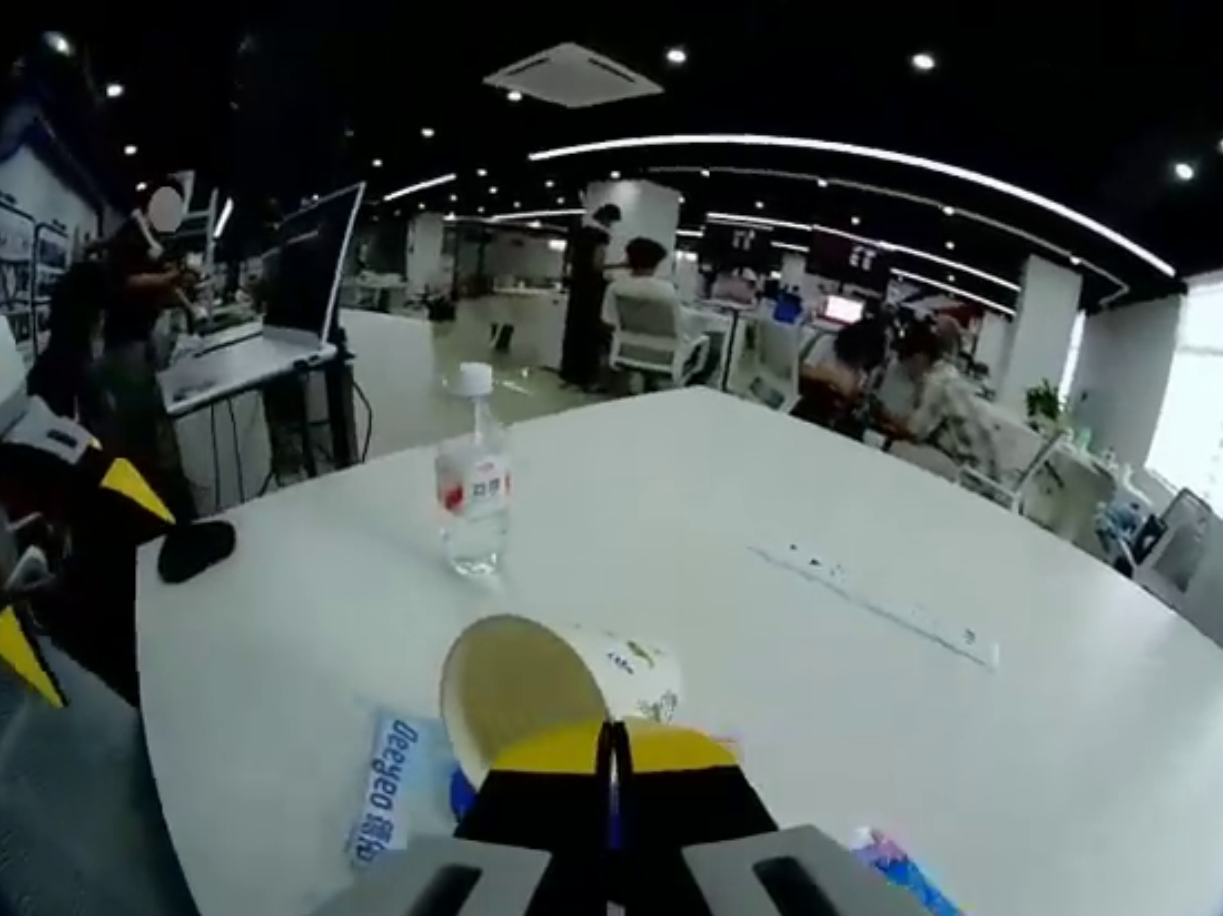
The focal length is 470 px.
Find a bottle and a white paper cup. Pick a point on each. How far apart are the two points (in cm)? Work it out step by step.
Bottle: pixel (472, 479), depth ≈ 35.1 cm
White paper cup: pixel (521, 679), depth ≈ 13.8 cm
Difference in the image plane ≈ 11.4 cm
Depth difference = 35.1 − 13.8 = 21.3 cm
Distance = √(difference in the image plane² + depth difference²) = √(11.4² + 21.3²) = 24.2 cm
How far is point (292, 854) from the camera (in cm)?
16.0
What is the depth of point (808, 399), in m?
2.205
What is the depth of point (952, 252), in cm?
376.1
